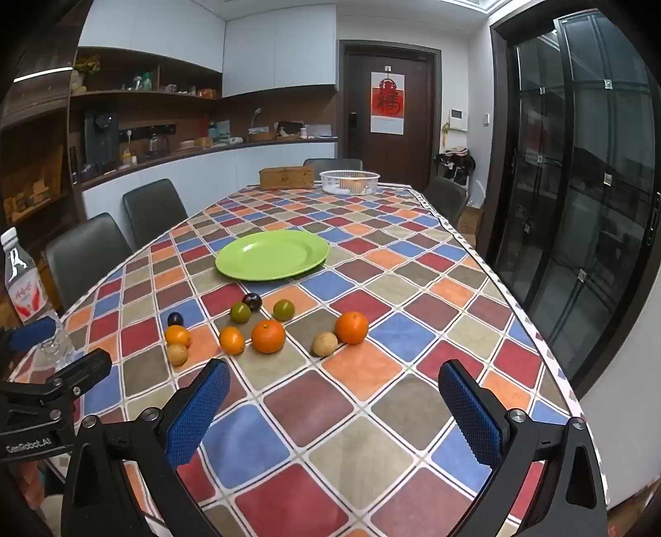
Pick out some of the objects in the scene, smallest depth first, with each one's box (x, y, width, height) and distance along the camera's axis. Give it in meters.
- dark purple grape: [167, 312, 17, 14], 0.301 m
- dark purple grape: [242, 292, 20, 20], 0.342 m
- green oval plate: [215, 230, 114, 51], 0.500 m
- dark gray chair: [423, 177, 45, 51], 0.784 m
- white plastic basket: [320, 170, 60, 25], 0.953 m
- dark gray chair: [123, 179, 65, 70], 0.998 m
- brown wooden box: [260, 166, 55, 24], 1.094 m
- dark gray chair: [304, 158, 59, 23], 1.415 m
- white wall intercom: [449, 109, 19, 22], 1.861 m
- red door hanging: [371, 72, 34, 63], 1.977 m

